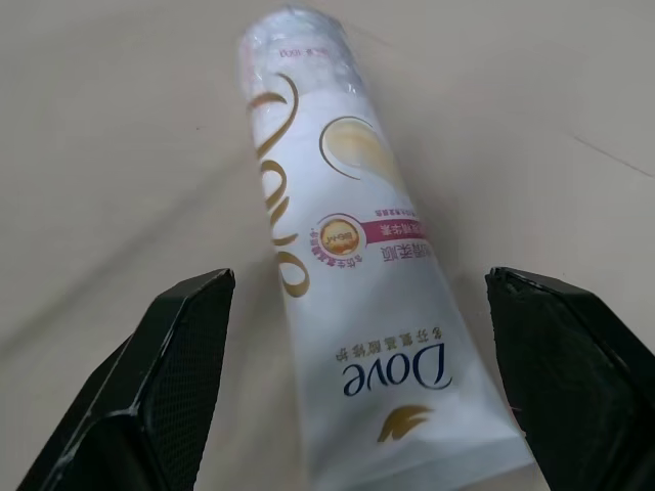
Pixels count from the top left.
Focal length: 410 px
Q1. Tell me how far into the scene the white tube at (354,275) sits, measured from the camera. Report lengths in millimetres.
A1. 104 mm

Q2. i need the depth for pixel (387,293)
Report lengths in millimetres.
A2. 102 mm

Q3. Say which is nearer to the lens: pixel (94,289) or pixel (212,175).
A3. pixel (94,289)

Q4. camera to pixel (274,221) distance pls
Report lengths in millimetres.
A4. 122 mm

